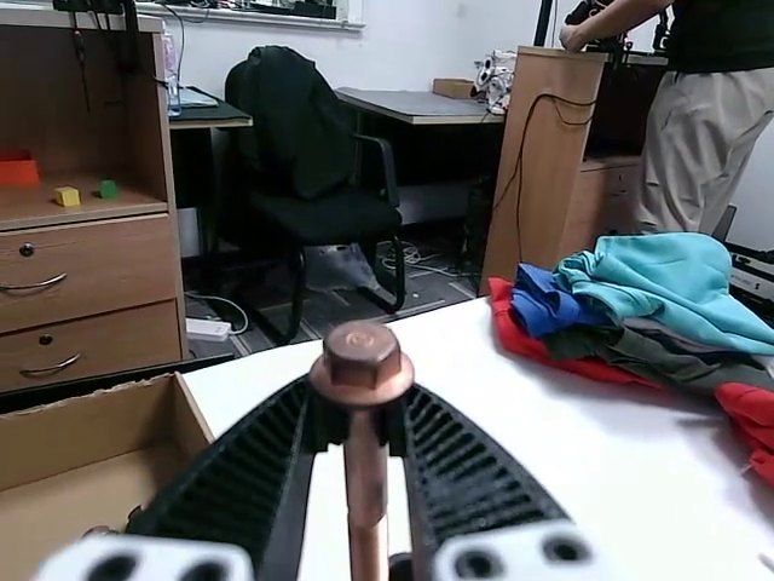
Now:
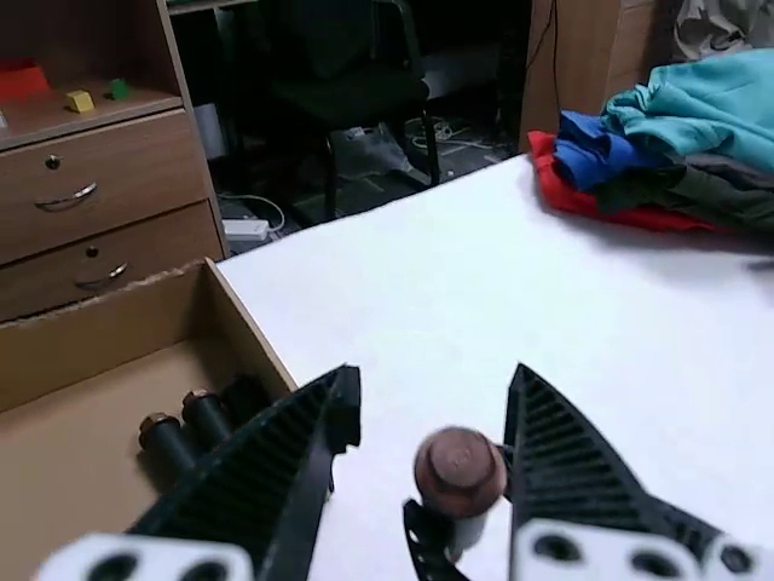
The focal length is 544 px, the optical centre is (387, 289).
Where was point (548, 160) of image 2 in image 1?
[505, 306]
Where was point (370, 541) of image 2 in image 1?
out of view
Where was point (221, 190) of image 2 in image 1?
[189, 289]
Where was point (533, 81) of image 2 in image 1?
[497, 222]
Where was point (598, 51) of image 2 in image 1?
[555, 203]
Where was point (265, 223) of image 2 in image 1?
[227, 325]
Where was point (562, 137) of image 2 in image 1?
[519, 287]
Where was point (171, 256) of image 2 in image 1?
[127, 351]
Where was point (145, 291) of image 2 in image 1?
[110, 398]
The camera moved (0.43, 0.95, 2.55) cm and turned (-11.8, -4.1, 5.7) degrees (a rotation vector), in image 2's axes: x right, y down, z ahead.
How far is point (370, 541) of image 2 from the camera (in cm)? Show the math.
Match in image 1: out of view, so can't triangulate
Depth by eye ≈ 25.2 cm
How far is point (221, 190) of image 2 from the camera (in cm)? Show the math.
Match in image 1: (189, 289)
Lens distortion: small
Corrected for the turn = (189, 289) rotated by (11.8, 4.1, -5.7) degrees = (224, 195)
Parallax in y = 195 - 190 = 5 px, too small to triangulate
Depth by eye ≈ 202.1 cm
